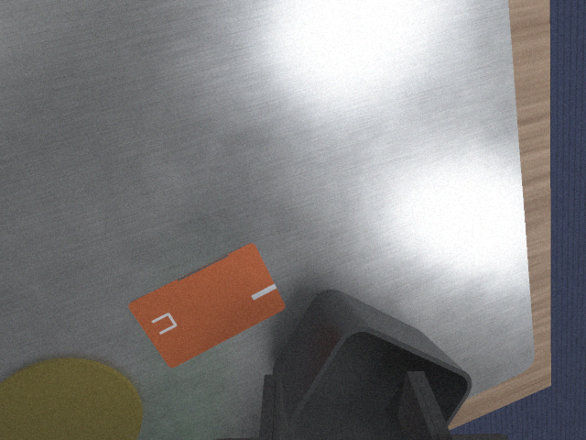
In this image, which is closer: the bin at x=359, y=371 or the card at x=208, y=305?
The card.
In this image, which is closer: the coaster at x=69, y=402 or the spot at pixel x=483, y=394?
The coaster at x=69, y=402.
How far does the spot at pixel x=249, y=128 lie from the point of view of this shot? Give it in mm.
Roughly 197mm.
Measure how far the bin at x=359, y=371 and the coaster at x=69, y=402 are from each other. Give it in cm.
Roughly 19.5cm.
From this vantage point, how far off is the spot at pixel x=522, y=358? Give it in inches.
Roughly 11.7in.
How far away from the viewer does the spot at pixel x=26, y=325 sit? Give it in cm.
Roughly 19.2cm.
